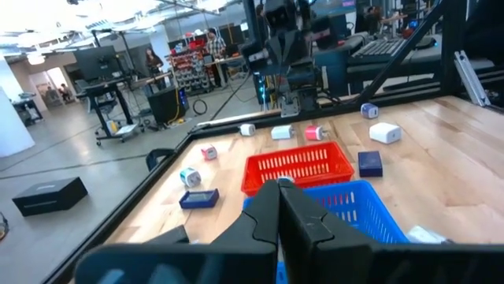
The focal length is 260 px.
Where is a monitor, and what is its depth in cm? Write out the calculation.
Location: (97, 59)
Endpoints: (94, 48), (100, 77)
Span in the image = √((100 − 94)² + (77 − 48)²) = 30 px
True span ≈ 38.4 cm
Depth = focal length × true span / span in the image = 260 × 38.4 / 30 = 332.8 cm
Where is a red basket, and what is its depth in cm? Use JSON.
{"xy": [316, 164], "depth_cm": 44.0}
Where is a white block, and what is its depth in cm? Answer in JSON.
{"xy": [383, 131], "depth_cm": 49.7}
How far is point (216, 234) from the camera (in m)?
0.368
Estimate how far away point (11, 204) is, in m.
2.724
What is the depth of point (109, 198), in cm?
237.3
